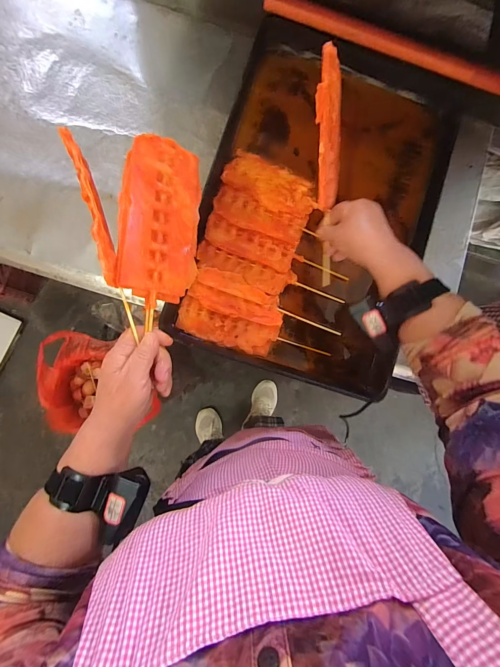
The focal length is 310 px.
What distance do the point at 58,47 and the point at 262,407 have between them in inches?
43.17

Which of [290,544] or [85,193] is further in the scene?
[85,193]

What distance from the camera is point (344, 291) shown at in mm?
584

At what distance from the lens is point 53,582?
0.289m

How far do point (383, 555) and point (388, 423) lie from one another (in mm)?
1238

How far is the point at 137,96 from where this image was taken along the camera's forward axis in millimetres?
574

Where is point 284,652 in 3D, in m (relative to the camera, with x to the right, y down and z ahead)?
(0.020, 0.181, 0.178)

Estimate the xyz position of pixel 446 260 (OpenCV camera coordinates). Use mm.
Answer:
(378, -140, 605)

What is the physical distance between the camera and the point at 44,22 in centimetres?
57.5

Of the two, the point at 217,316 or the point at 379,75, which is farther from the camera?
the point at 379,75

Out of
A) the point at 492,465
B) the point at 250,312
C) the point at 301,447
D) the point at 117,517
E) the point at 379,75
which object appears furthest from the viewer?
the point at 379,75

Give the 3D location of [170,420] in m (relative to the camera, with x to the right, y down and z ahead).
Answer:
(-0.320, 0.347, 1.258)

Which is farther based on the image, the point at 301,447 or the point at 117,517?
the point at 301,447

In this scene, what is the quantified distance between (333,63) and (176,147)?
213 millimetres

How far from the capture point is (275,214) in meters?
0.568

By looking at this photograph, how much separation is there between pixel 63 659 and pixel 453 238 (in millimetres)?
764

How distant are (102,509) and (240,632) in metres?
0.194

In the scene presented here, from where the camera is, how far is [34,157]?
1.807ft

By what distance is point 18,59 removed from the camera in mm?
563

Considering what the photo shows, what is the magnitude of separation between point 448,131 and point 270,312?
495 mm

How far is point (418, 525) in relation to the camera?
23.8 centimetres

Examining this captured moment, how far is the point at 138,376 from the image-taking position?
331 millimetres

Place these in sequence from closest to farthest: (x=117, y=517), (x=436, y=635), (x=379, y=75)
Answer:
(x=436, y=635), (x=117, y=517), (x=379, y=75)
